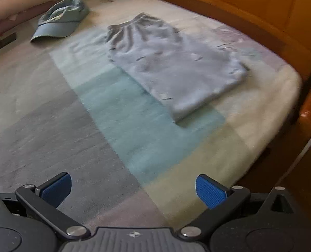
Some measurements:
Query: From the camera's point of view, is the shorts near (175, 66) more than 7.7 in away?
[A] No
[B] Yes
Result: B
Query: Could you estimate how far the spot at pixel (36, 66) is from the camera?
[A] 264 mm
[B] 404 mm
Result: B
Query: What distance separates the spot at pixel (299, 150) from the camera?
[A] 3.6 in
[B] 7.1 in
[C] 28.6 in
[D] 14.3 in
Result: D
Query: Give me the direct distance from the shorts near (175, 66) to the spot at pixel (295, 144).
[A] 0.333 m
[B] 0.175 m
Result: A
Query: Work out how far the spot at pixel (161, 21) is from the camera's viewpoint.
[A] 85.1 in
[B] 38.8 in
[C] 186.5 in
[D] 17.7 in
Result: D
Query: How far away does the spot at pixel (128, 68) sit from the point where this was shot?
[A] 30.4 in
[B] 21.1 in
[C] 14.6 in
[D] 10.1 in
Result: C
